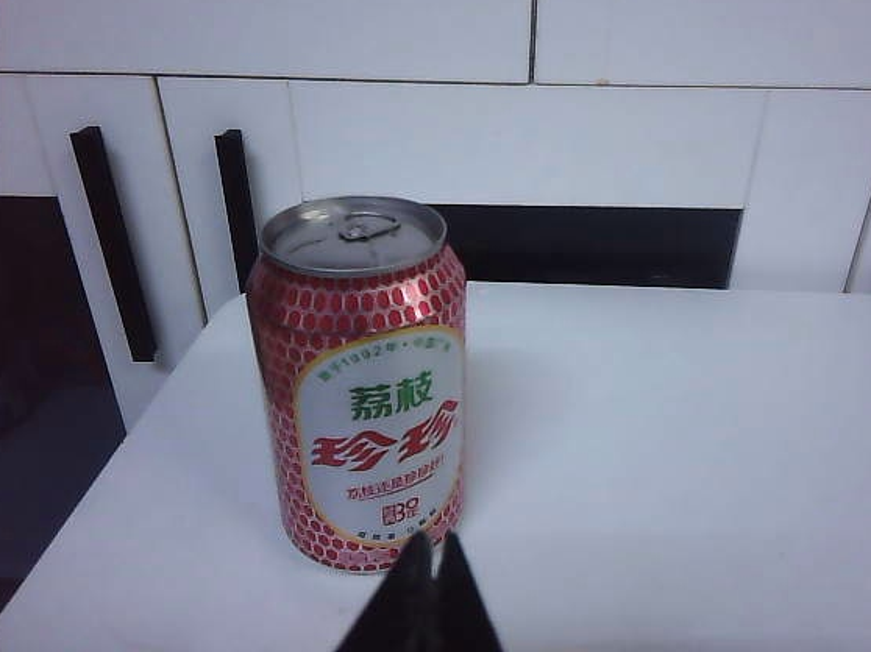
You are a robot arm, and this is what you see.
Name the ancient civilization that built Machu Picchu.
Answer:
The Inca built Machu Picchu.
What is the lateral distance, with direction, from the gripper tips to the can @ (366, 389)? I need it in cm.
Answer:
left 3 centimetres
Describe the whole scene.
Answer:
A red and white drink can with Chinese writing stands on a white surface. Behind it are white cabinet fronts with black handles, and the dark tips of a gripper show at the bottom edge.
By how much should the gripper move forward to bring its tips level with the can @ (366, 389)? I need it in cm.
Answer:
about 9 centimetres
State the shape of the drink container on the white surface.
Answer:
It is a cylinder.
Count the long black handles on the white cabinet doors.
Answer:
There are two long black handles.
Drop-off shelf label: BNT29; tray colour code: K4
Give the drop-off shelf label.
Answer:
BNT29
